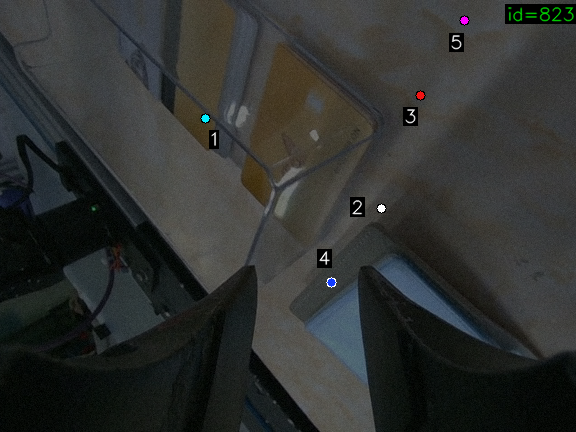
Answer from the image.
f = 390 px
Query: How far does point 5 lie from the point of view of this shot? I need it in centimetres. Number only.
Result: 11
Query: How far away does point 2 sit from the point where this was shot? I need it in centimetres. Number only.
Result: 17
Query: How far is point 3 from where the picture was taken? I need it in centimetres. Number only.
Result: 14
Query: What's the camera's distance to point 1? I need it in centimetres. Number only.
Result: 23
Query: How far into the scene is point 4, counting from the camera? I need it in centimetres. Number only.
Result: 19
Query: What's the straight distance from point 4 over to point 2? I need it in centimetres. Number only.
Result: 4
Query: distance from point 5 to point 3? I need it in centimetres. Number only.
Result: 3
